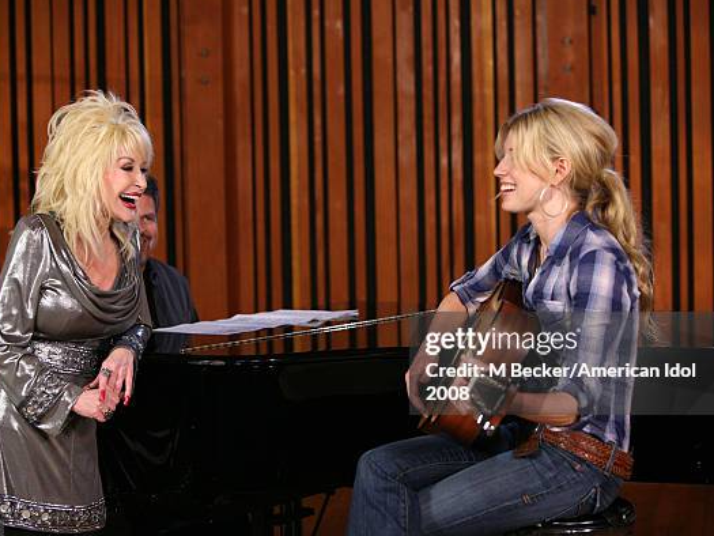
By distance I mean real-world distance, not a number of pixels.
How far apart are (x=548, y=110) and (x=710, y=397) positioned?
5.59ft

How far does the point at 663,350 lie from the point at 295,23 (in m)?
5.28

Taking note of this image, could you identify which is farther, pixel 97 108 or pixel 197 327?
pixel 197 327

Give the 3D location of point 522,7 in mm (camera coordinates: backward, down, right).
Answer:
(-11275, -1211, 771)

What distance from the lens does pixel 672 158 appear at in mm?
11100

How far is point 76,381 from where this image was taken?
17.1 ft

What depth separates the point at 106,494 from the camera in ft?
18.8

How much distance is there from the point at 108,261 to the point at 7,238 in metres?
6.82

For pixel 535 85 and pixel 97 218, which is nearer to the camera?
pixel 97 218

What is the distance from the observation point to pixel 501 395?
4.62 metres

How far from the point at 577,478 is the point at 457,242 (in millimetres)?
6853

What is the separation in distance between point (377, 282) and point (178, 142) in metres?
1.20

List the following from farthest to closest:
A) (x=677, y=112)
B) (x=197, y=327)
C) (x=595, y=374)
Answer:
(x=677, y=112), (x=197, y=327), (x=595, y=374)

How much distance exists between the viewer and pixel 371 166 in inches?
458

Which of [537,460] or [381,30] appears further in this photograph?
[381,30]

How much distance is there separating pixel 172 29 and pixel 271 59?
52 cm

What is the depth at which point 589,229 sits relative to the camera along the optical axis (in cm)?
487

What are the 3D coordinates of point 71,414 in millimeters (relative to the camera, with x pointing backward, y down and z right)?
(-5041, 304, -595)

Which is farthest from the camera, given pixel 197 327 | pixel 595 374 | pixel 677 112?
pixel 677 112

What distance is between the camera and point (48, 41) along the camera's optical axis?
11863 millimetres

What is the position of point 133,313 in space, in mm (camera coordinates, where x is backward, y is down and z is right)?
(-5464, 103, -503)

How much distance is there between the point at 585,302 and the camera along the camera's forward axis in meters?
4.63

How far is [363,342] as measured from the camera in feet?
21.1
